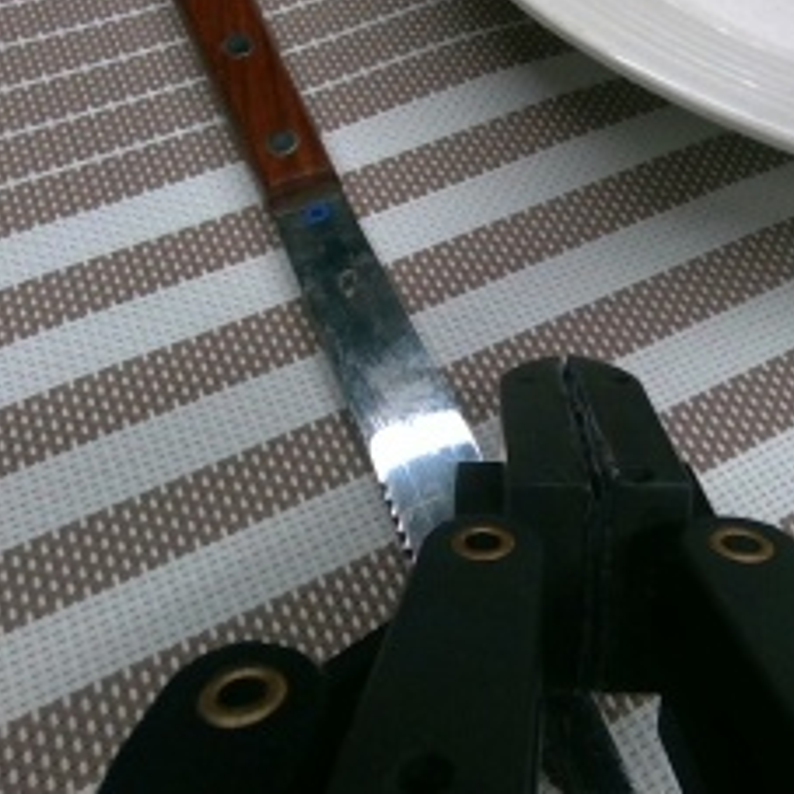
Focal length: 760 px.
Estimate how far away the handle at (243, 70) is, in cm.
14.7
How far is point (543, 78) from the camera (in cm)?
15.4
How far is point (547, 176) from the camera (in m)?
0.14
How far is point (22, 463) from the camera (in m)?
0.11
